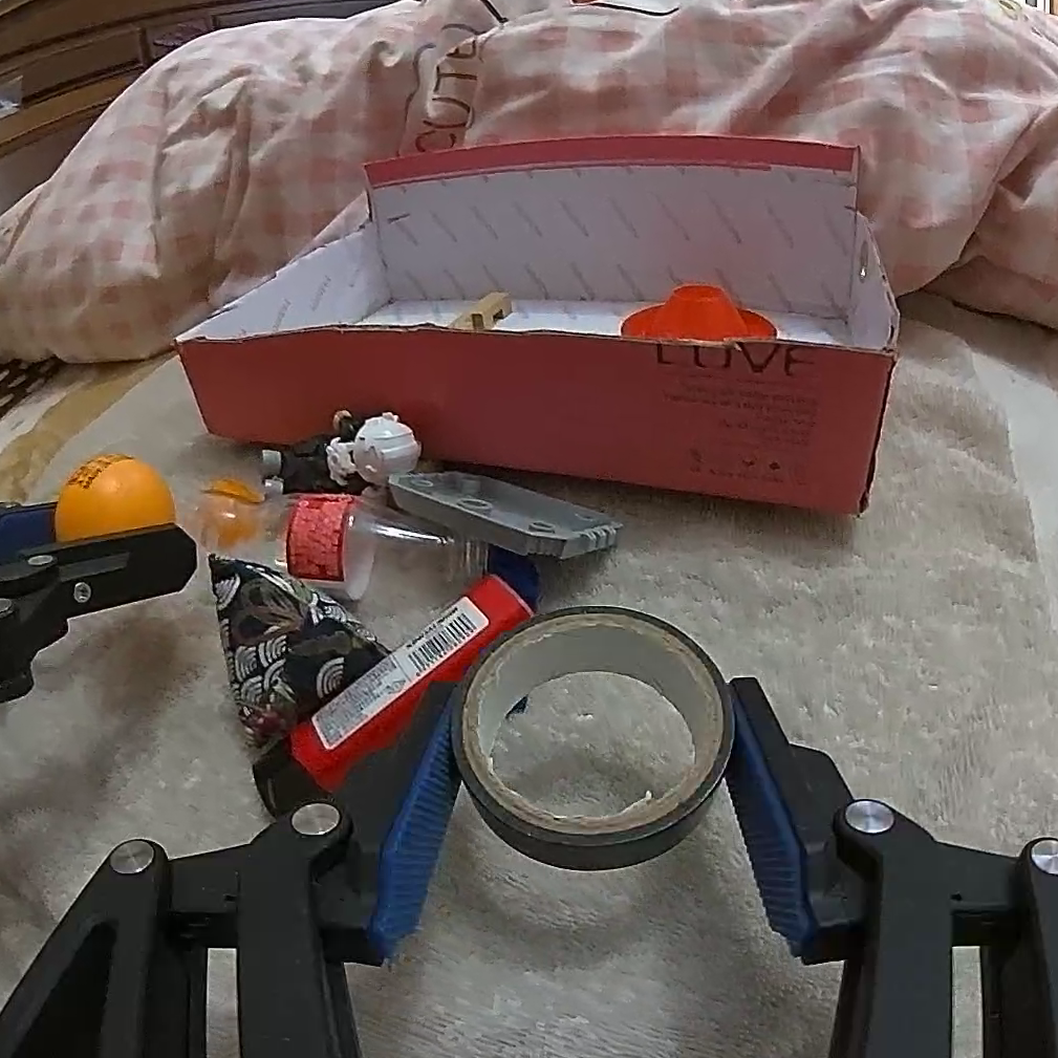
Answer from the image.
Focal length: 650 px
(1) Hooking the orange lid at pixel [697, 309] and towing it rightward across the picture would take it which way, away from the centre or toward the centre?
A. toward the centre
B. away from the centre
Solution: B.
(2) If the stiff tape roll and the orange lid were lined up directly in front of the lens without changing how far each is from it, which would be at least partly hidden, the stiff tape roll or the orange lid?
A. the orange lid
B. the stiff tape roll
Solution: A.
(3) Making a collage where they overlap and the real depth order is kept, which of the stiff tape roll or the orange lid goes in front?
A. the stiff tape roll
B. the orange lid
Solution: A.
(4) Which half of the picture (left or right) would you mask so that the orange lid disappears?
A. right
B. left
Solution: A.
